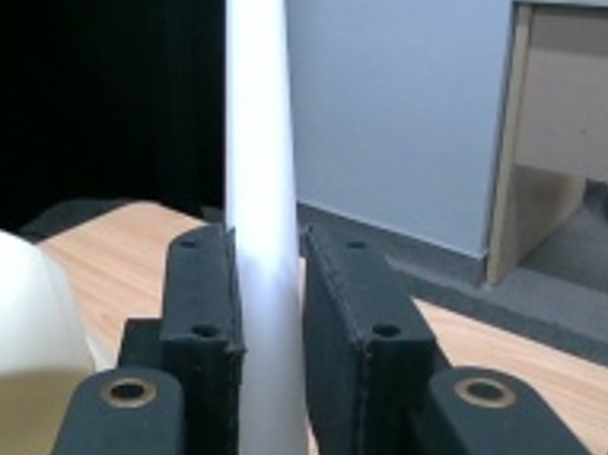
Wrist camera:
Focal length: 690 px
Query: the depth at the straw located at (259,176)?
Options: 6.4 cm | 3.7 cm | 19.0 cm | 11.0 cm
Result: 11.0 cm
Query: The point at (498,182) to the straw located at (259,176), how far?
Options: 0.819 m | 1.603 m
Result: 1.603 m
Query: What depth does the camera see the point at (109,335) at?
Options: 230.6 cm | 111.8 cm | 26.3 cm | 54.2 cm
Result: 54.2 cm
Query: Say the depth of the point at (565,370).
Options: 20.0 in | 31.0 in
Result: 20.0 in
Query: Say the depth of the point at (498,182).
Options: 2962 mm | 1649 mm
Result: 1649 mm
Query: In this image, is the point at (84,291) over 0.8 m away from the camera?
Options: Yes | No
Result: No
